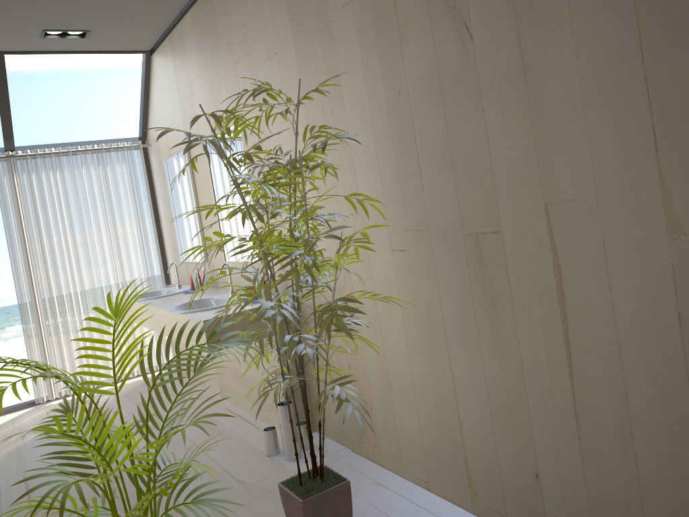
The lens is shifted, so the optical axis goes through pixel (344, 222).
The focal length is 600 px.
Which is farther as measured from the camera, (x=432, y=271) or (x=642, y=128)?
(x=432, y=271)

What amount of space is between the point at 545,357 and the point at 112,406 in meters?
3.73

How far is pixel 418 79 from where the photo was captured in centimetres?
218

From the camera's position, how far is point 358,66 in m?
2.49

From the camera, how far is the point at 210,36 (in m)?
3.81

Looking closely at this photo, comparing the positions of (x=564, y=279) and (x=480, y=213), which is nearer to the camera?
(x=564, y=279)

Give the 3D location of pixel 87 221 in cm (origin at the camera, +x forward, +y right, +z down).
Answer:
(514, -222, -1)

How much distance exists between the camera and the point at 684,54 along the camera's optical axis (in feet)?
4.54

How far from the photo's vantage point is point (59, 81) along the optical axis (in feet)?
47.1

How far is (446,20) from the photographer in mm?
2015

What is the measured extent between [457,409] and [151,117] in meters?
4.02

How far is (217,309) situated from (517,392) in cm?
190

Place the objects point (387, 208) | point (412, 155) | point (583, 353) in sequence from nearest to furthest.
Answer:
point (583, 353), point (412, 155), point (387, 208)

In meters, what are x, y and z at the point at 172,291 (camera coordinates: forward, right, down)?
(4.84, -1.40, 0.56)

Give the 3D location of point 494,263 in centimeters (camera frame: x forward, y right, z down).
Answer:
(200, 50, 14)

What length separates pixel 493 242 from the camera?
1.99m

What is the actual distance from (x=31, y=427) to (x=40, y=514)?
168cm

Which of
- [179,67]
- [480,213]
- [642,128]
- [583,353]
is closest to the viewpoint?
[642,128]

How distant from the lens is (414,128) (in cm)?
224

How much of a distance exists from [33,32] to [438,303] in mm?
3494

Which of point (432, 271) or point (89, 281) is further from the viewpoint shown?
point (89, 281)

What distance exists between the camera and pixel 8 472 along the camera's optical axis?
11.6 feet

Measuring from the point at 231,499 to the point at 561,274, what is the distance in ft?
6.17
